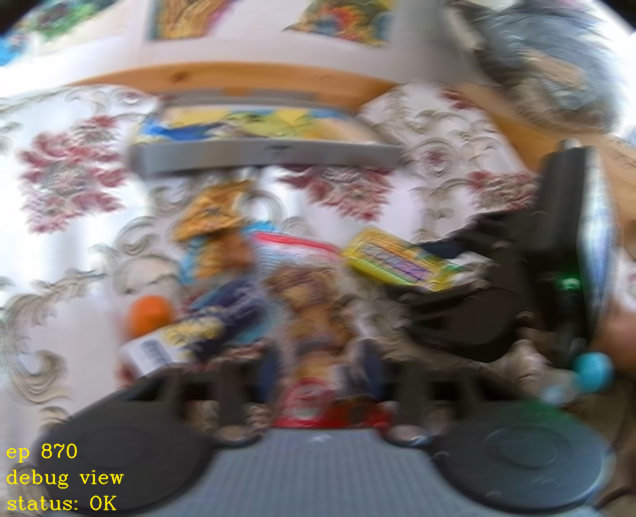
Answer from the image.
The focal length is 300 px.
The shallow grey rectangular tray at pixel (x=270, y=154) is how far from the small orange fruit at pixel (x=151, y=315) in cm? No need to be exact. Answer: Roughly 23 centimeters.
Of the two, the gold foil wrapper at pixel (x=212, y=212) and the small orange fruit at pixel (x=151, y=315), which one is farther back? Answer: Farther: the gold foil wrapper
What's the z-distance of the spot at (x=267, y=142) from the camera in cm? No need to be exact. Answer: The depth is 31 centimeters.
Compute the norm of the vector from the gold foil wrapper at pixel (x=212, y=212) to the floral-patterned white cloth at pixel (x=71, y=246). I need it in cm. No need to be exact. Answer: It's about 15 centimeters.
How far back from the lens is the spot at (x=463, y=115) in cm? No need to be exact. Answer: It's roughly 41 centimeters from the lens.
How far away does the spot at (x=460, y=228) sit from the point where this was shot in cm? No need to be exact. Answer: The camera is 34 centimeters from the spot at (x=460, y=228).
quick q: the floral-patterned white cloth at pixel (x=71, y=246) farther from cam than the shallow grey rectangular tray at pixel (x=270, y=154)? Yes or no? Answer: No.
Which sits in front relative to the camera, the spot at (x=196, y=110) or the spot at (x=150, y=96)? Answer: The spot at (x=150, y=96) is nearer.
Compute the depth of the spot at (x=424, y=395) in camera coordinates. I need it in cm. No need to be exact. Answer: Roughly 8 centimeters.
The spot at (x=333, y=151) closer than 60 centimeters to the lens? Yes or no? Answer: Yes.
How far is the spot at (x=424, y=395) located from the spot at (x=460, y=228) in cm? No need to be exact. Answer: I get 32 centimeters.
